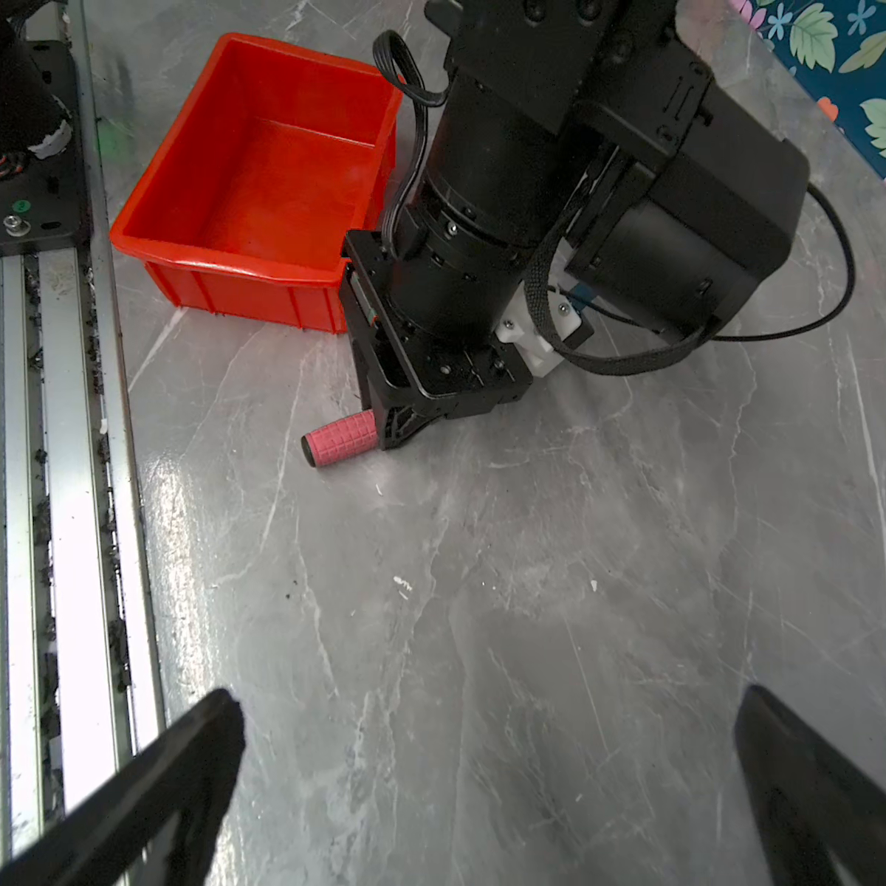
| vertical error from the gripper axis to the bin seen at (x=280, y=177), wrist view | Up: 84 mm |
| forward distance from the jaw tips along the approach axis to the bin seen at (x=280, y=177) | 382 mm |
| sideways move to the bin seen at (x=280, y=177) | Left: 151 mm |
